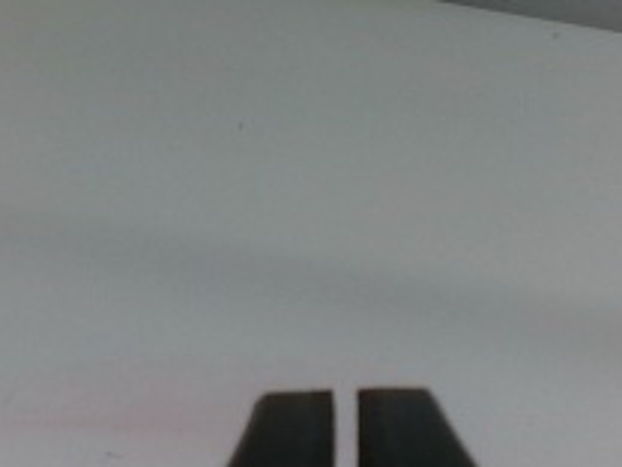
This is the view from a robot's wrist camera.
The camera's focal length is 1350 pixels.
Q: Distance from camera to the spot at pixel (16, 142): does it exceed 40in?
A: no
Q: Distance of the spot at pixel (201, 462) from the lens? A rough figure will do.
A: 35cm, roughly.
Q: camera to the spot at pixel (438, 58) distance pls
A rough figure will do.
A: About 54cm from the camera.
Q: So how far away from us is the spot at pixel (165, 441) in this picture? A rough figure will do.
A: Approximately 35cm.
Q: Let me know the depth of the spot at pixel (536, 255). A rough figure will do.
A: The depth is 44cm.
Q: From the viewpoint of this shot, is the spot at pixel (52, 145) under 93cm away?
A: yes
